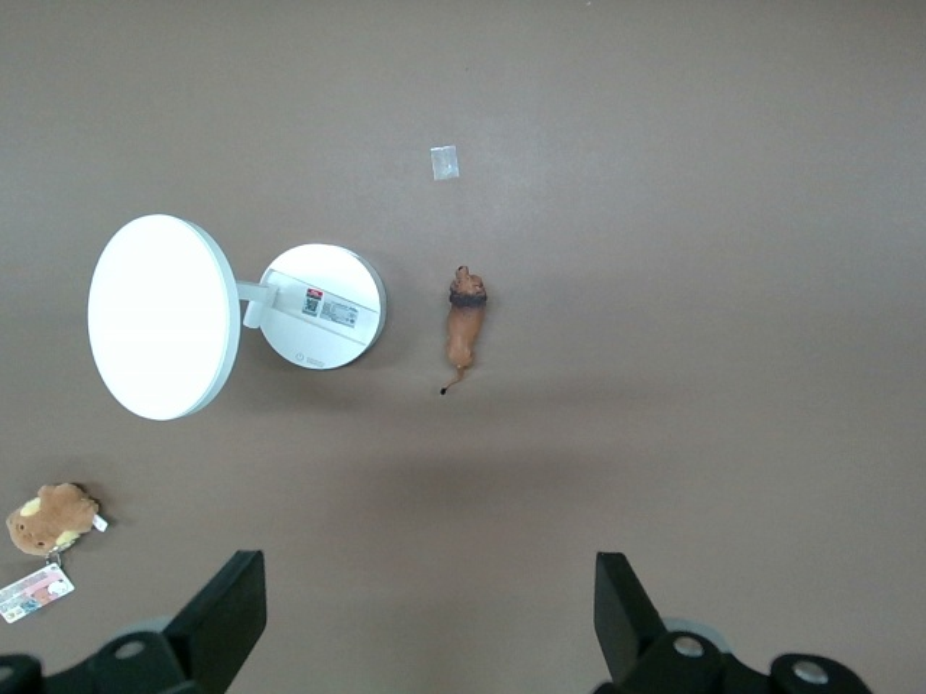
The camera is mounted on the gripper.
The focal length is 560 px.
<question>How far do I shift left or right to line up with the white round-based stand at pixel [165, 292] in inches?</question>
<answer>6.3 inches to the left.</answer>
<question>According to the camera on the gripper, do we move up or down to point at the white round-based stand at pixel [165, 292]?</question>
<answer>Up.</answer>
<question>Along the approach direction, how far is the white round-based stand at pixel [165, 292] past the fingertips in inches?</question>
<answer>6.2 inches.</answer>
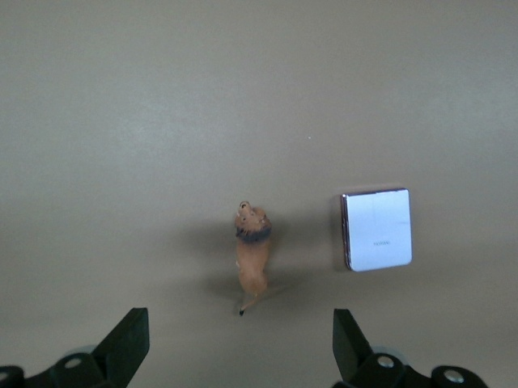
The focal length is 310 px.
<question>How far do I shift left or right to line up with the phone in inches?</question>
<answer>5.4 inches to the right.</answer>
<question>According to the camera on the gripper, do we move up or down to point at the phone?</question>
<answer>Up.</answer>
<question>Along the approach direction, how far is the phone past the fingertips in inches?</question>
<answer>7.2 inches.</answer>
